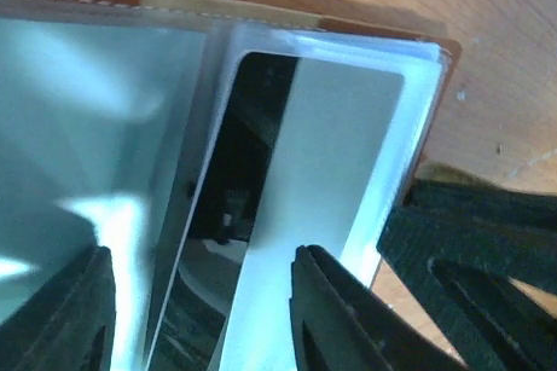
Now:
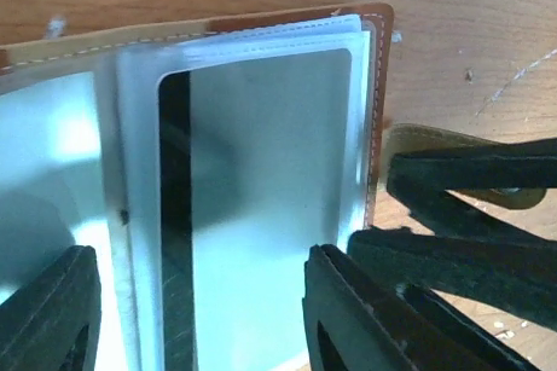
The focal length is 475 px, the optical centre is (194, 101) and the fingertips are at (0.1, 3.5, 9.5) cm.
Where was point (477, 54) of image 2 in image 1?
[511, 132]
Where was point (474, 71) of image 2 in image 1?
[504, 147]
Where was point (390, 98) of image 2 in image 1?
[439, 149]
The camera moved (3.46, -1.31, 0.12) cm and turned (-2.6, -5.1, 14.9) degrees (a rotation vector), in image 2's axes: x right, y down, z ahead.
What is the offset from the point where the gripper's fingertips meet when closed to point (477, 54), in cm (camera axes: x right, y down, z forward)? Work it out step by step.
Match in image 1: (511, 132)
Lens distortion: small
Corrected for the turn = (511, 132) rotated by (2.6, 5.1, -14.9) degrees = (571, 18)
Disparity in x = 571 - 477 = 94 px
Pixels from centre = 571 - 194 = 377 px
Depth = (focal length * move right - pixels from centre * move ahead) / disparity = (475 * 3.46 - 377 * 0.12) / 94 = (1643.5 - 45.24) / 94 = 1598.26 / 94 = 17.0 cm
Right of the camera = (x - centre x) * depth / focal length = (477 - 194) * 17.0 / 475 = 10.1 cm
Down from the camera = (y - centre y) * depth / focal length = (54 - 101) * 17.0 / 475 = -1.7 cm
From the fingertips = (right, down, depth) - fingertips = (10.1, -1.7, 17.0) - (0.1, 3.5, 9.5) = (10.0, -5.2, 7.5) cm
Between the fingers? no
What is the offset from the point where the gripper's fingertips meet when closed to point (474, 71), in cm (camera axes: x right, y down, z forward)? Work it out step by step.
Match in image 1: (504, 147)
Lens distortion: small
Corrected for the turn = (504, 147) rotated by (2.6, 5.1, -14.9) degrees = (567, 36)
Disparity in x = 567 - 474 = 93 px
Pixels from centre = 567 - 194 = 373 px
Depth = (focal length * move right - pixels from centre * move ahead) / disparity = (475 * 3.46 - 373 * 0.12) / 93 = (1643.5 - 44.76) / 93 = 1598.74 / 93 = 17.2 cm
Right of the camera ~ 10.3 cm
Down from the camera ~ -1.1 cm
From the fingertips = (right, down, depth) - fingertips = (10.3, -1.1, 17.2) - (0.1, 3.5, 9.5) = (10.2, -4.6, 7.7) cm
Between the fingers? no
